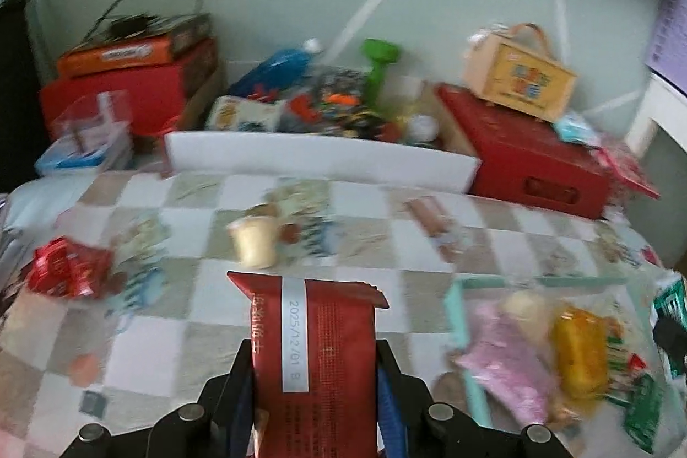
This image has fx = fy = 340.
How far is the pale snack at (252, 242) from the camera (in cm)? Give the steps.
True size: about 3.8 cm
Endpoints: (233, 243), (276, 242)
Size in the image = sqrt((276 - 233)^2 + (243 - 242)^2) = 43 px
Depth = focal length * true size / size in the image = 340 * 3.8 / 43 = 30.0 cm
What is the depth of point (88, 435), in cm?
6.4
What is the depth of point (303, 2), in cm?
49.7
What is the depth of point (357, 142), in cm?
39.4
